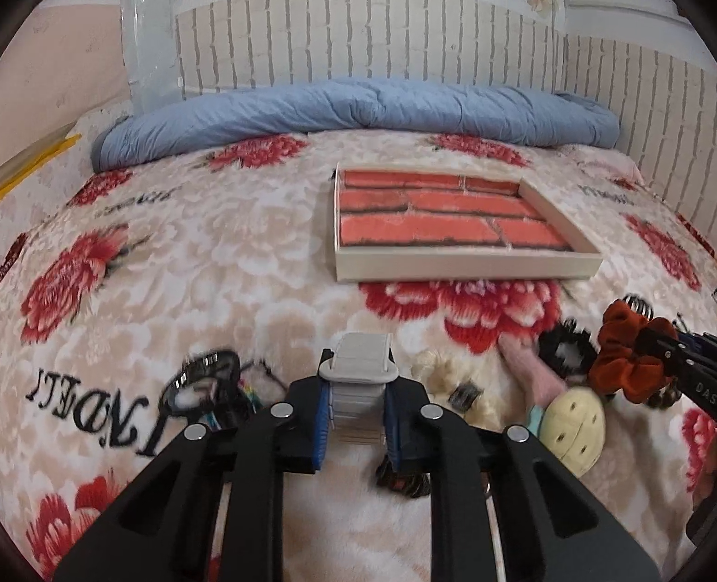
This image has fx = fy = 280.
(1) In this photo, does the point at <549, 250> lie less than 50 centimetres from the point the shot was taken from?
Solution: Yes
(2) In this photo, does the point at <216, 384> lie less than 7.3 centimetres from the point the shot was taken from?
Solution: No
(3) In this photo, does the point at <241, 263> lie less than 43 centimetres from the point the shot was taken from?
Solution: Yes
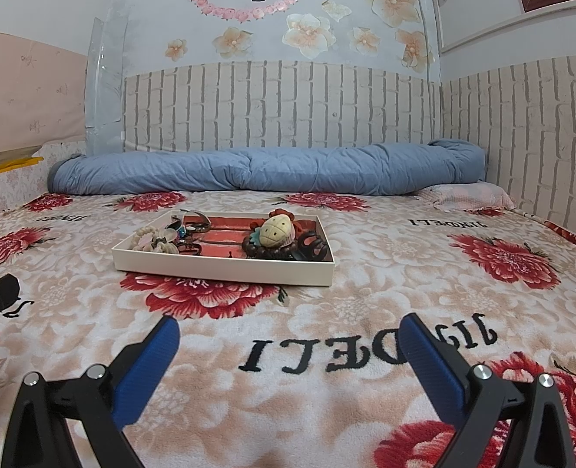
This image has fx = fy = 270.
(4) In this photo, does the point at <249, 151> lie less than 200 centimetres from the point the shot was taken from?
Solution: Yes
(5) In this photo, does the point at <203, 378> lie less than 30 centimetres from the point the shot was taken from?
Solution: Yes
(6) In this photo, does the point at <68, 236> lie less than 26 centimetres from the point the shot was taken from?
Solution: No
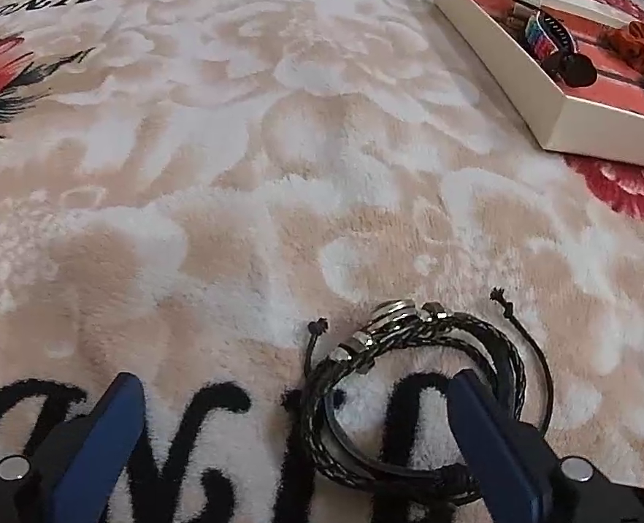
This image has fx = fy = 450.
(7) In this photo, does the point at <157, 159> lie less than 40 centimetres from the point the shot was taken from?
Solution: Yes
(8) In this photo, does the point at <407, 475> lie less than 21 centimetres from the point the shot was taken from?
Solution: Yes
(9) In this photo, does the point at <324, 450> lie less than 20 centimetres from the point the shot was taken from?
Solution: Yes
